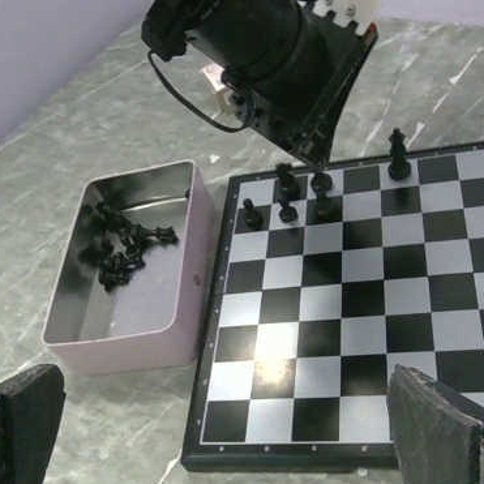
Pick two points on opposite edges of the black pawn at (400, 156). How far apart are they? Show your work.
Actual size ≈ 4.3 cm
Edge pixels: (400, 129), (400, 180)
Size in the image = 180 − 129 = 51 px
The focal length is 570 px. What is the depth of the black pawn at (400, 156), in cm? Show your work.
Depth = focal length × actual size ÷ size in the image = 570 × 4.3 ÷ 51 = 48.1 cm
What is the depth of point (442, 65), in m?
0.58
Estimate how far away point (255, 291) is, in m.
0.45
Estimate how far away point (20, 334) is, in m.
0.53
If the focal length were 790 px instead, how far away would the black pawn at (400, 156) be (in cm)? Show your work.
Depth = focal length × actual size ÷ size in the image = 790 × 4.3 ÷ 51 = 66.6 cm
